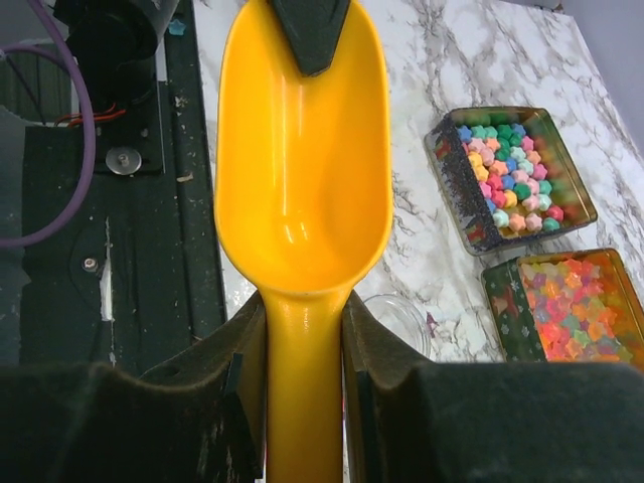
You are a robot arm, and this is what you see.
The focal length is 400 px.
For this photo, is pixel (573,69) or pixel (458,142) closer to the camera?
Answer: pixel (458,142)
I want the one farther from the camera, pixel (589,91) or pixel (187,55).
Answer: pixel (589,91)
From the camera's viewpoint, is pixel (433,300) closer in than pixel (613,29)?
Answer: yes
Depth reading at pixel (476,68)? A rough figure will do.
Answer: 59 centimeters
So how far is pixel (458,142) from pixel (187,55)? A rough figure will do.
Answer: 32 centimeters
